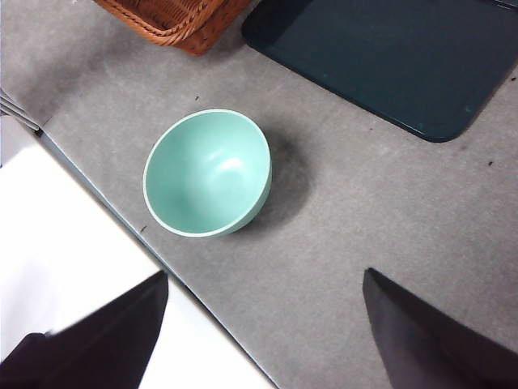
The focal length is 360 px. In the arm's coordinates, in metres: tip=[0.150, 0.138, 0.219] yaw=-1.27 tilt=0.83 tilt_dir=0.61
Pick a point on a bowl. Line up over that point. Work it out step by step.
Bowl: at (209, 173)
Spot straight below the gripper: (341, 323)
Gap right in the image ≈ -0.122 m
Gap up in the image ≈ 0.146 m
Image right, in the arm's axes = (cos(yaw), sin(yaw)) = (cos(-1.27), sin(-1.27)) = (0.296, -0.955)
Image up, in the arm's axes = (-sin(yaw), cos(yaw)) = (0.955, 0.296)
Move = gap right × image right + gap up × image up = -0.122 × (0.296, -0.955) + 0.146 × (0.955, 0.296) = (0.103, 0.160) m
New position = tip + move = (0.150, 0.138) + (0.103, 0.160) = (0.253, 0.298) m
Length of the move = √(0.103² + 0.160²) = 0.190 m
Lined up before the move (within 0.02 m)? 0.190 ≥ 0.02, so no
